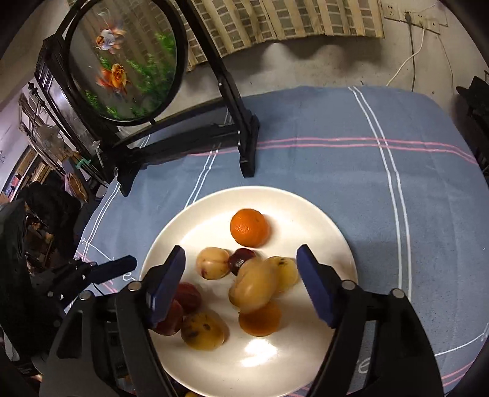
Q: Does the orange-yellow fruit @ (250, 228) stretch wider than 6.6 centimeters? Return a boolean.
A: False
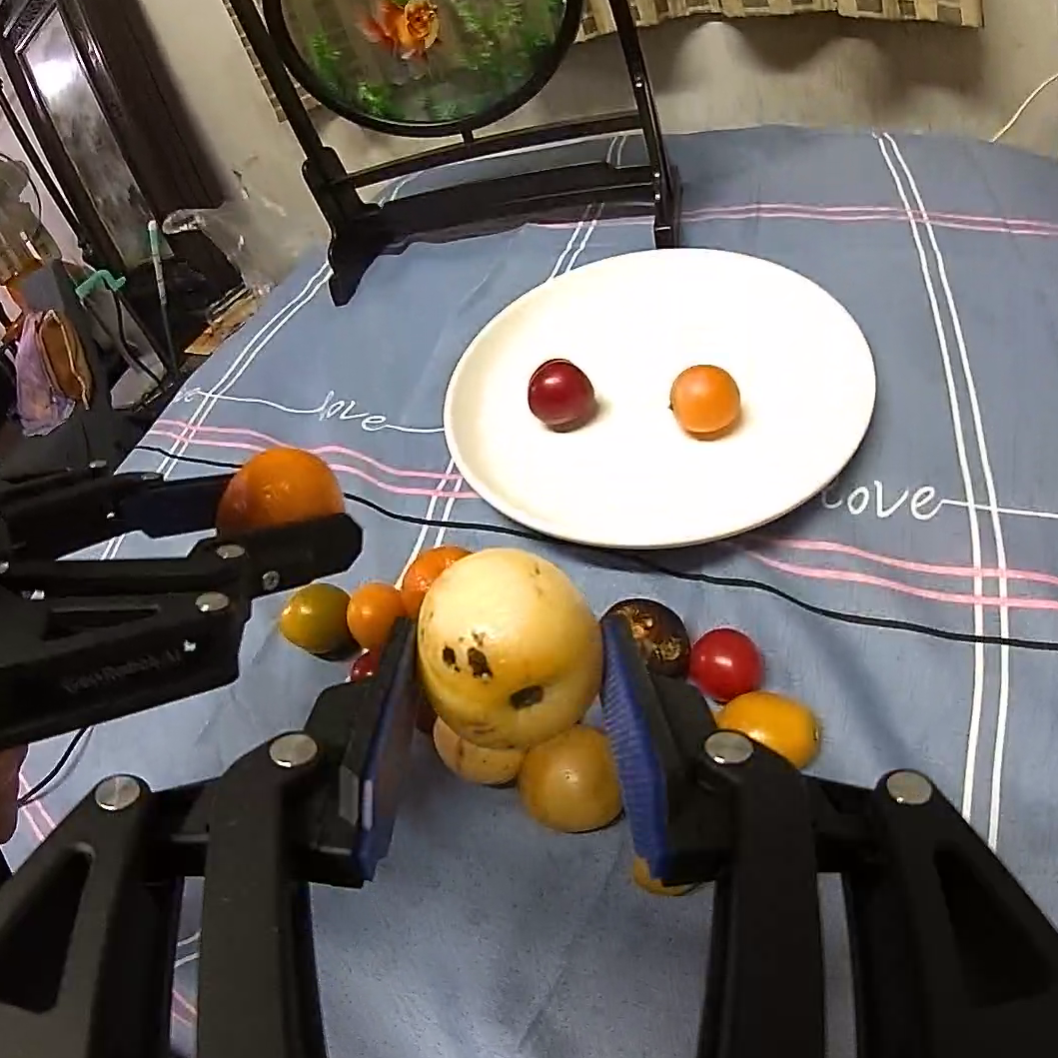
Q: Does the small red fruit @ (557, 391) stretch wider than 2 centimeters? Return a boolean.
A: True
